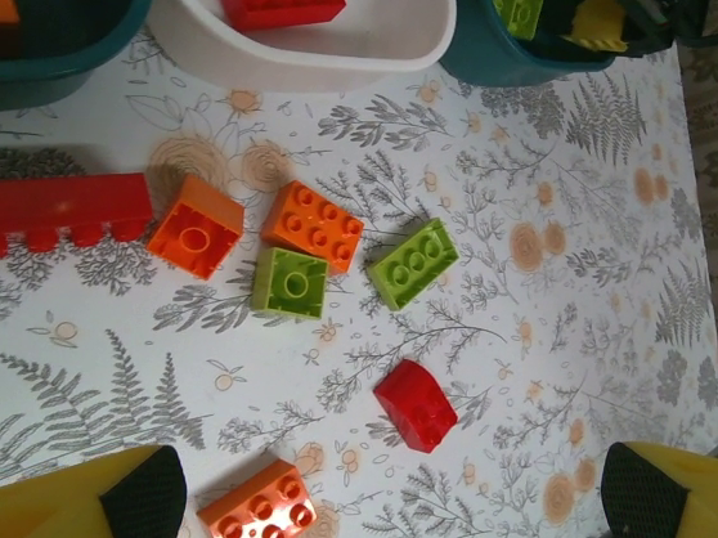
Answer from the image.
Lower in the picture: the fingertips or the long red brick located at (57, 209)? The fingertips are lower in the picture.
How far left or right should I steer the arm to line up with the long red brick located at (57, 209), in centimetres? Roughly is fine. Roughly 12 cm left for the long red brick located at (57, 209).
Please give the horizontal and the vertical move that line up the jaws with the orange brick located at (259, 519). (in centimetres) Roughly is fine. Go 6 cm left and 13 cm down.
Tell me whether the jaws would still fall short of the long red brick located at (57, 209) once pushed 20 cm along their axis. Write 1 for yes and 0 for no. 0
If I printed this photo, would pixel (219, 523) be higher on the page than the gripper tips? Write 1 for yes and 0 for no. 0.
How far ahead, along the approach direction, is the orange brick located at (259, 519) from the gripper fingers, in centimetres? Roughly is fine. I'd say 9 cm.
